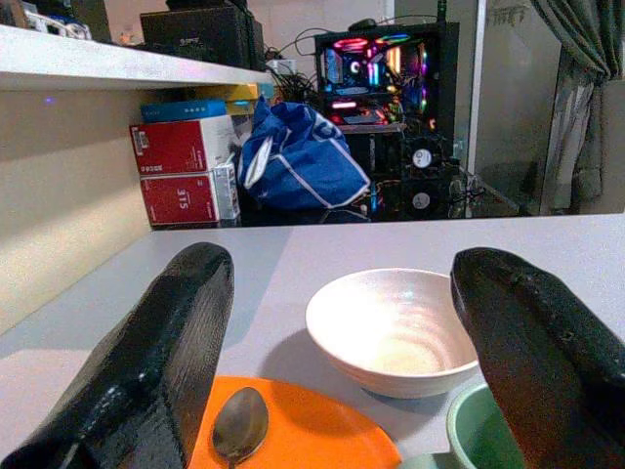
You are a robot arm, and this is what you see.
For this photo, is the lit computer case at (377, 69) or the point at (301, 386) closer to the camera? The point at (301, 386) is closer.
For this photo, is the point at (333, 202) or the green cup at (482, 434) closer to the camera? The green cup at (482, 434) is closer.
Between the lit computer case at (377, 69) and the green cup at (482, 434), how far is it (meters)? It comes to 1.172m.
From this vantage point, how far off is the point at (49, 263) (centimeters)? The camera is 57.4cm from the point at (49, 263).
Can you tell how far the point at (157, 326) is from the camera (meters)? Roughly 0.064m.
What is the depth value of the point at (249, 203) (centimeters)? 86.9cm.
